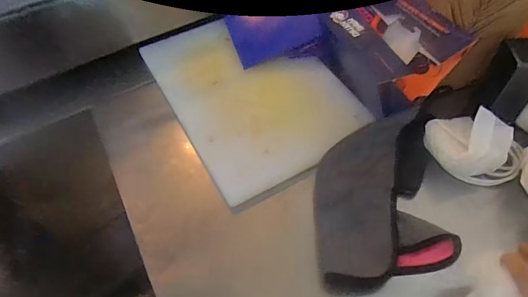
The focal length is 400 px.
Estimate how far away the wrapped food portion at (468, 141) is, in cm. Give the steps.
Endpoints: (423, 141), (512, 141)
Physical size ≈ 11.6 cm
Size in pixels = 512 − 423 = 89 px
Depth = focal length × physical size / size in pixels = 400 × 11.6 / 89 = 52.1 cm
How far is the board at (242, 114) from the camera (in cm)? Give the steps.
Endpoints: (219, 19), (305, 171)
Physical size ≈ 27.5 cm
Size in pixels = √((305 − 219)² + (171 − 19)²) = 175 px
Depth = focal length × physical size / size in pixels = 400 × 27.5 / 175 = 62.9 cm
